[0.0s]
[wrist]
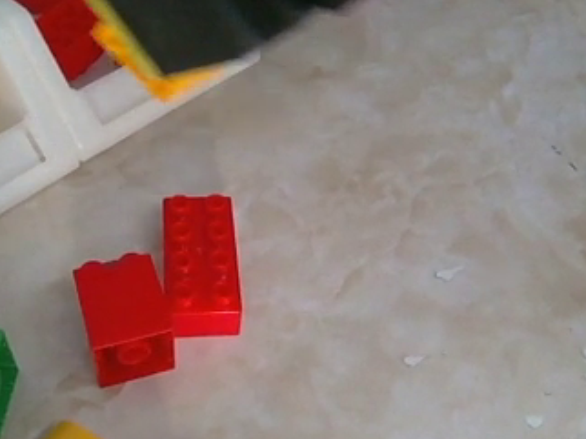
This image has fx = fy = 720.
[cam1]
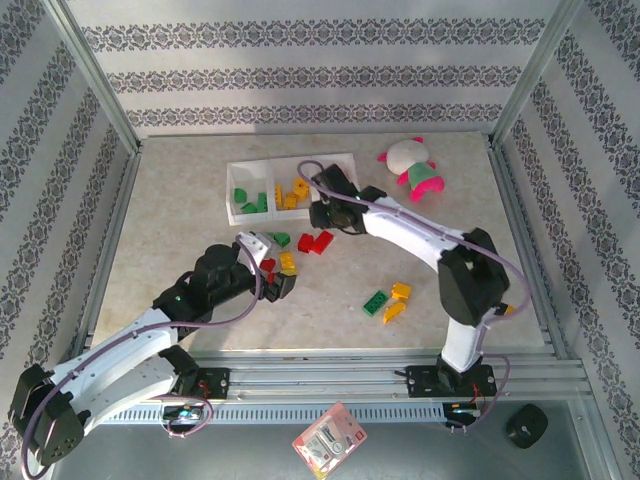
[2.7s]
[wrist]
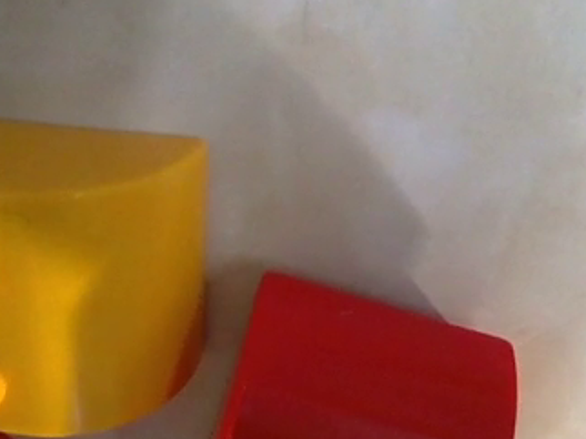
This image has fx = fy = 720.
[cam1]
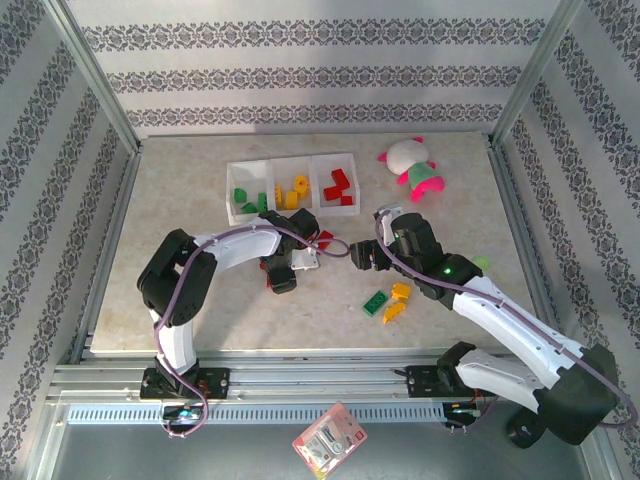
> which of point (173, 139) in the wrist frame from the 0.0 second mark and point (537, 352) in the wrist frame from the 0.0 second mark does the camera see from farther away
point (173, 139) in the wrist frame from the 0.0 second mark
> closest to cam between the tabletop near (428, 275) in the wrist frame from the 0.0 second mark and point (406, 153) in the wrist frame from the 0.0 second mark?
tabletop near (428, 275) in the wrist frame from the 0.0 second mark
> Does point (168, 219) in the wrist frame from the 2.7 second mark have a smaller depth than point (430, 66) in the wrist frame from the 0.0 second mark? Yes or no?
Yes
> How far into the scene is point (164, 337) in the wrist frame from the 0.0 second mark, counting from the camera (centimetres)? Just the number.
28.0
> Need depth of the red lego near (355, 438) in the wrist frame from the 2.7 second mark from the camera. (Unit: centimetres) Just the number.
7.8
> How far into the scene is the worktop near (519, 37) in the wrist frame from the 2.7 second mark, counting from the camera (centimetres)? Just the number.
7.6
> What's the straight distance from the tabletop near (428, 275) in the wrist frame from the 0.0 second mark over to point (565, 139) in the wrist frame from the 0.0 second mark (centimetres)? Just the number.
13.8
